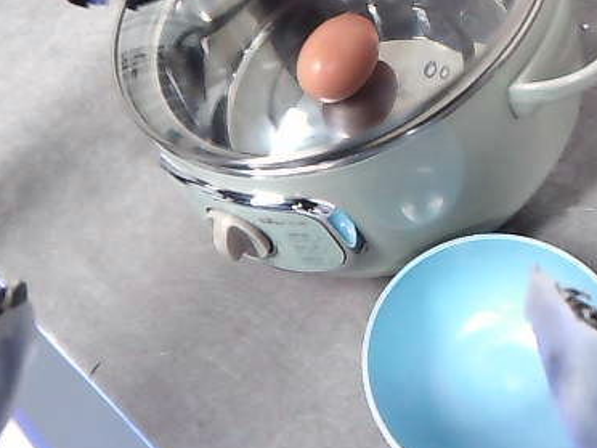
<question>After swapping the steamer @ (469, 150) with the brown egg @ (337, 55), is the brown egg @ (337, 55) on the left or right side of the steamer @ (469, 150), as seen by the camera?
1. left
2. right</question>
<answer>2.</answer>
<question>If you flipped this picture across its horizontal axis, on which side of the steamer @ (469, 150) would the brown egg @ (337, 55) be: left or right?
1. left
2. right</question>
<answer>1.</answer>
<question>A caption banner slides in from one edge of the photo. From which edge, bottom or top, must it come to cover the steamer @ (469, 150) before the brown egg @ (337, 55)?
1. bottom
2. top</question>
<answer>1.</answer>
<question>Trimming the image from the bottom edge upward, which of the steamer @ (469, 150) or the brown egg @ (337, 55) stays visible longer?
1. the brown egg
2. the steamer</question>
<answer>1.</answer>
